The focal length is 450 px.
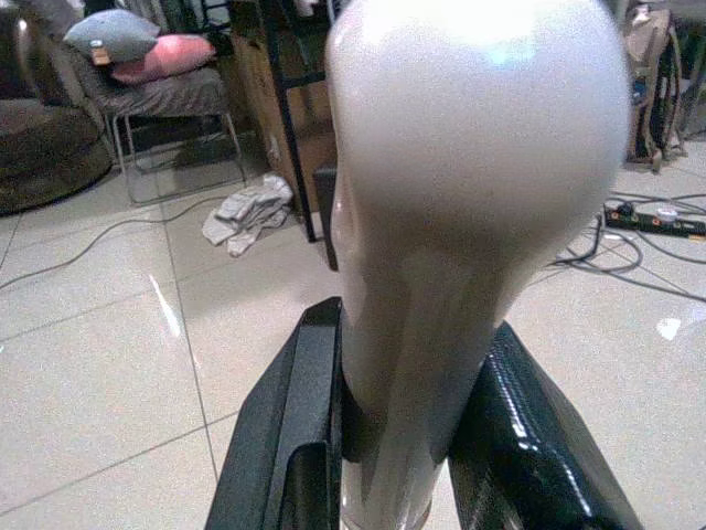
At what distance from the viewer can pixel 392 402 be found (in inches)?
2.49

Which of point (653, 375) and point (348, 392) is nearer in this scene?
point (348, 392)

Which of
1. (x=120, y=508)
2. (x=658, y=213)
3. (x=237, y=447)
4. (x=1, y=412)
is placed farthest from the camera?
(x=658, y=213)

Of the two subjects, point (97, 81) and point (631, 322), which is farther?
point (97, 81)

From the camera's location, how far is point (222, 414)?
0.841 m

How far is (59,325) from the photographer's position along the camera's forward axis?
3.561 feet

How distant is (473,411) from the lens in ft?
0.212

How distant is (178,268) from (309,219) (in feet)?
1.253

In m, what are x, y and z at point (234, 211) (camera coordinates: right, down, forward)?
(-0.356, -0.162, 1.291)

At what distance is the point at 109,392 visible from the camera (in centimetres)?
90.6

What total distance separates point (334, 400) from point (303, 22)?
114.7cm

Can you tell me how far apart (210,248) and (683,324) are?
1150mm

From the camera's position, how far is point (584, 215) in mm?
63

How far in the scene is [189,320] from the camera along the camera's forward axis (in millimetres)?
1048

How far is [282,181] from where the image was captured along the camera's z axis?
1.356 metres

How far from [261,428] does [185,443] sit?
0.851 meters

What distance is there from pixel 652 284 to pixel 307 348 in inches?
44.22

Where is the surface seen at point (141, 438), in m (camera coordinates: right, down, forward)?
(-0.395, 0.312, 0.818)

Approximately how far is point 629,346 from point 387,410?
3.155 ft

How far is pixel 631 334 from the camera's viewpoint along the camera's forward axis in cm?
88.6

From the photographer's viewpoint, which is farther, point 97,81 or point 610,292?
point 97,81

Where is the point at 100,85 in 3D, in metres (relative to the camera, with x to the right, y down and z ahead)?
(-0.801, -0.568, 1.385)

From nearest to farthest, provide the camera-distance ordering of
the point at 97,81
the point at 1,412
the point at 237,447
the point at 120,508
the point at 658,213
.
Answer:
the point at 237,447, the point at 120,508, the point at 1,412, the point at 658,213, the point at 97,81
